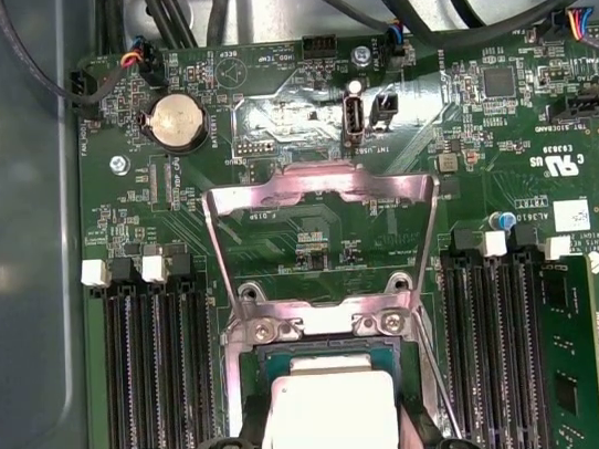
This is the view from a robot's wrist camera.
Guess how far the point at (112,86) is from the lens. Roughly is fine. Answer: 0.16m
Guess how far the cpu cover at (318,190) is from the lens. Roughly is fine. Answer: 0.16m
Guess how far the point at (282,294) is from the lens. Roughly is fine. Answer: 0.16m
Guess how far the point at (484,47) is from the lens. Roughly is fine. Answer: 0.17m
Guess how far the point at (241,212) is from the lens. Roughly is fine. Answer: 0.17m
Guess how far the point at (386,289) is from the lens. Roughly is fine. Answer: 0.16m
